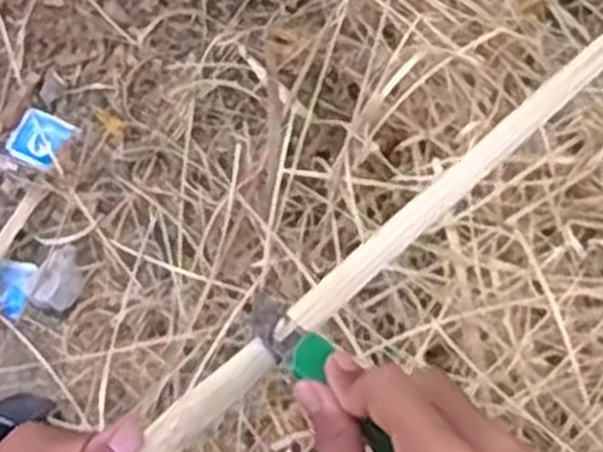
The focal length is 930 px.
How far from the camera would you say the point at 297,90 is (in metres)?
0.94

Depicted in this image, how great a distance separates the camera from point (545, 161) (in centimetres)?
82.5

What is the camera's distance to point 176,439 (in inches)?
16.47

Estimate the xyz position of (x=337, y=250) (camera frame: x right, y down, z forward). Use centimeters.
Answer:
(3.1, 2.1, 90.3)

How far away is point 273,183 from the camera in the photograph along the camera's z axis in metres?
0.92

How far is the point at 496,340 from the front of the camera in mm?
809

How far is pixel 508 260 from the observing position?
0.85 m

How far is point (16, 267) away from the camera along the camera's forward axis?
967 mm

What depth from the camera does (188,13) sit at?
3.397ft

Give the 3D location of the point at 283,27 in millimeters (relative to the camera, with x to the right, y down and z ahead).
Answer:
(-22, -225, 1028)

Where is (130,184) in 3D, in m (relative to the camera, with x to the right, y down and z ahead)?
(-0.183, -0.045, 0.975)

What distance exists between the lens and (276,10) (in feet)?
3.41
